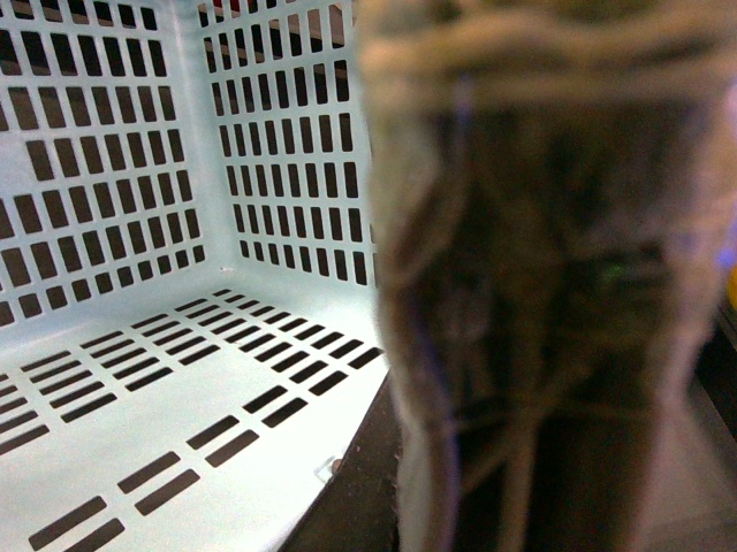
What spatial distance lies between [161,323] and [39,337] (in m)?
0.072

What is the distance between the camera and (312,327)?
32.9 centimetres

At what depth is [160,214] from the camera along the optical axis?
1.117 feet

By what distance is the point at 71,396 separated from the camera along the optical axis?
10.21 inches

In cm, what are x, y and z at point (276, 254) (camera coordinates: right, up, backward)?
(-7.1, 2.2, -35.7)

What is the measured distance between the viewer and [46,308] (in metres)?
0.293

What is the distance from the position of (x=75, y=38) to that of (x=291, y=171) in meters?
0.150

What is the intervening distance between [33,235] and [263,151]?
0.502ft

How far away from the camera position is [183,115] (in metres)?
0.343

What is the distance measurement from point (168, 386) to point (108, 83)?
0.652 feet

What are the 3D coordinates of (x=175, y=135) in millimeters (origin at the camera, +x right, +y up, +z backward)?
(-143, 110, -340)

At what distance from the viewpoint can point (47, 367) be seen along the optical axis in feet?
0.912

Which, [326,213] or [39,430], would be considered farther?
[326,213]

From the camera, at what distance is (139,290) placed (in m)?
0.344

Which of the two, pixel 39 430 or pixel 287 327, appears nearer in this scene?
pixel 39 430

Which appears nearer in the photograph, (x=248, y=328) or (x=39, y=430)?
(x=39, y=430)

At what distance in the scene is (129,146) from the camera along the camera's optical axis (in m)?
0.314

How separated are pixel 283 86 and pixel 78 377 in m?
0.220

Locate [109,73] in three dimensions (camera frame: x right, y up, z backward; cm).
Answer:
(-16.7, 13.6, -29.5)

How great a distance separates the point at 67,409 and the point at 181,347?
72mm

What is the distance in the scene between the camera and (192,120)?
345 millimetres
